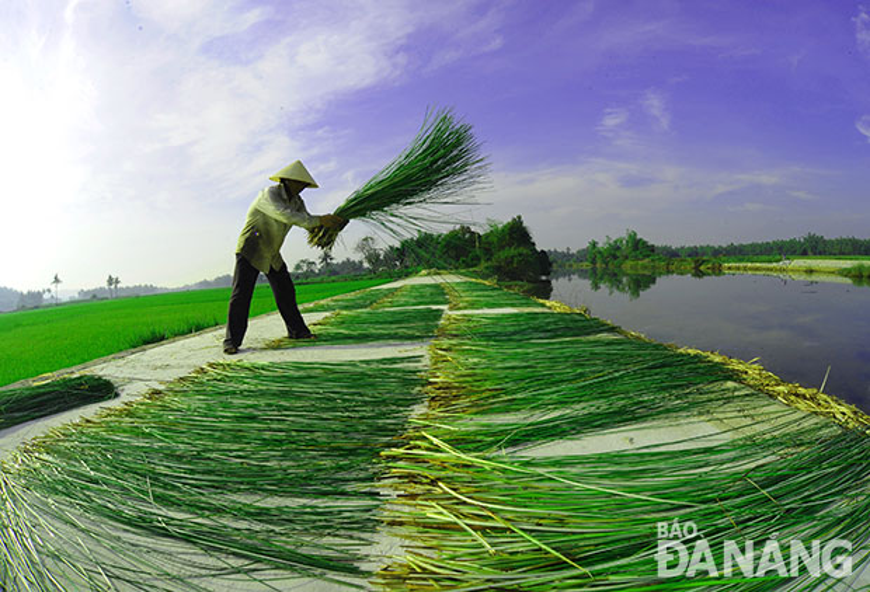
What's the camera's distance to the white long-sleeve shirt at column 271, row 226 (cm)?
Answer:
It's 367.4 centimetres away.
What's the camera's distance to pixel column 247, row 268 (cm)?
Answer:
It's 365.2 centimetres away.
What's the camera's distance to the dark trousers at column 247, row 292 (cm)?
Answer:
It's 367.2 centimetres away.
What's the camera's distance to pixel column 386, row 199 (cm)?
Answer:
It's 368.8 centimetres away.
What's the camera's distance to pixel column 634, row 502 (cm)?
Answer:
It's 148.4 centimetres away.
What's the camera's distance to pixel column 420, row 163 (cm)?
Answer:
It's 354.8 centimetres away.
